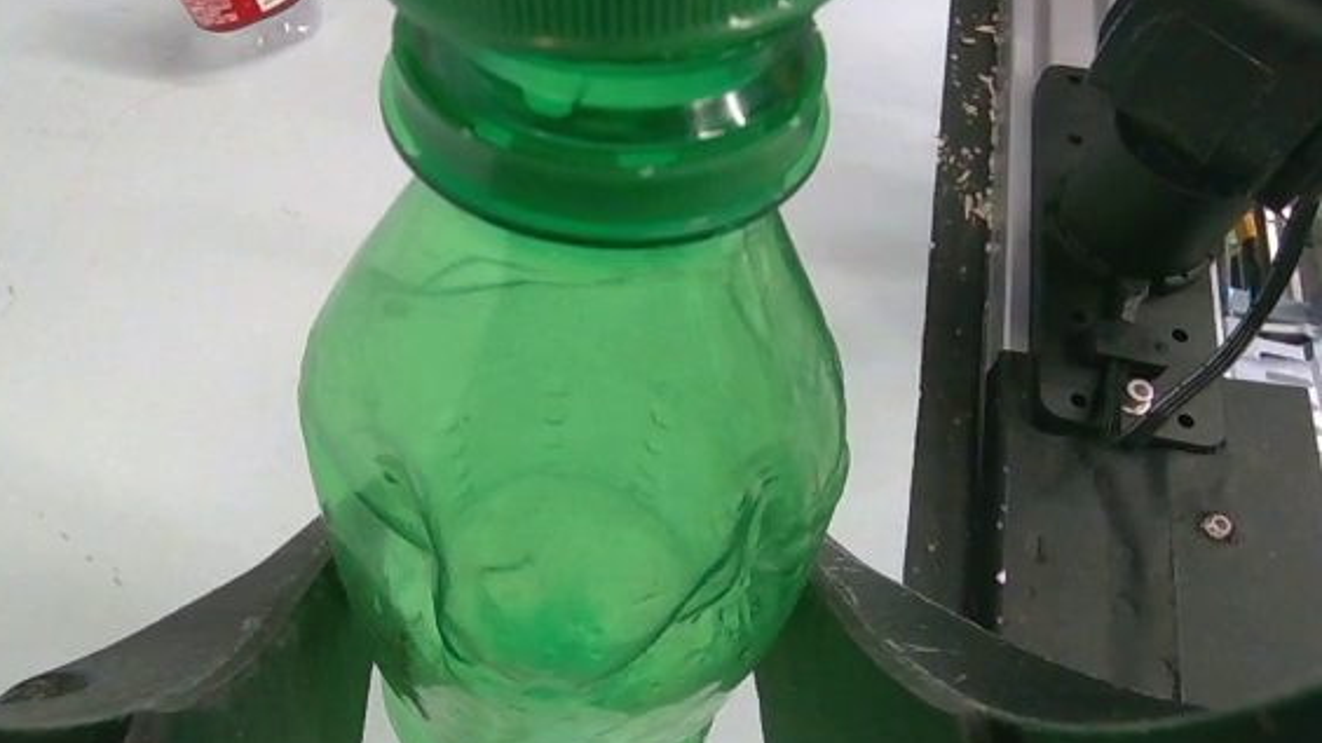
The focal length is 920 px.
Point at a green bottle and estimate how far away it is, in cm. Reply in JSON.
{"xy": [575, 380], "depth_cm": 7.9}
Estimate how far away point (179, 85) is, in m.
0.466
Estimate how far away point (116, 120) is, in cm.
45.6
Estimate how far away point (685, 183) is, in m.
0.067
